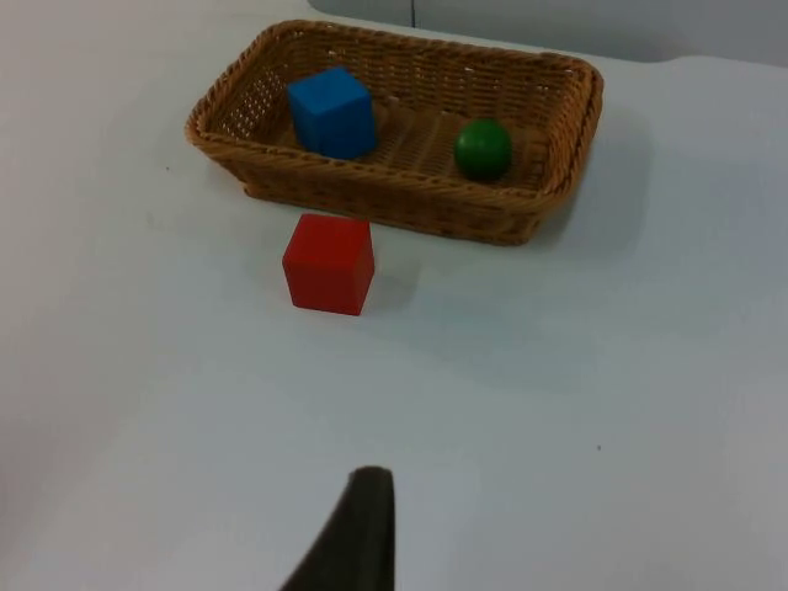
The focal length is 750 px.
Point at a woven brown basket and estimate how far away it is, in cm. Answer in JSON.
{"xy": [427, 86], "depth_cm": 64.1}
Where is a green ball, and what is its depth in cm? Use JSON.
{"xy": [483, 147], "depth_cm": 55.6}
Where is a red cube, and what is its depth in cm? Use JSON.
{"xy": [329, 259], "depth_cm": 48.7}
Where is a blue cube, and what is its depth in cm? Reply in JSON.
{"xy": [329, 101], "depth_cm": 57.1}
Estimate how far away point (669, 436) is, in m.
0.444
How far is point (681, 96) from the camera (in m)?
0.664
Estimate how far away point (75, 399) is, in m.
0.486
